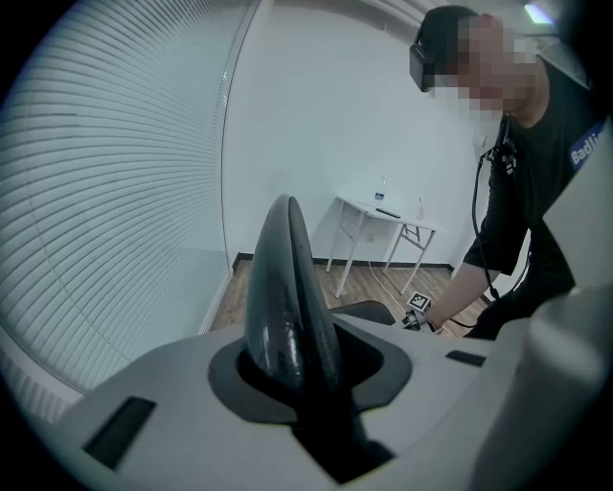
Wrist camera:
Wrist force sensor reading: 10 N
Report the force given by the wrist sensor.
The wrist force sensor reads 10 N.

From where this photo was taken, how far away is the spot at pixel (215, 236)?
roughly 867mm

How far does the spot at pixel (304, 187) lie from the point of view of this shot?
roughly 1201mm

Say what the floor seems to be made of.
Wood or wood-look planks

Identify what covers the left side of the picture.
It is a set of white horizontal window blinds.

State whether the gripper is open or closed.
The gripper looks closed.

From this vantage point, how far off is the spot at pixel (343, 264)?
roughly 1625mm

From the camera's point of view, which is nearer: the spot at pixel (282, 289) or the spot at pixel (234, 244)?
the spot at pixel (282, 289)

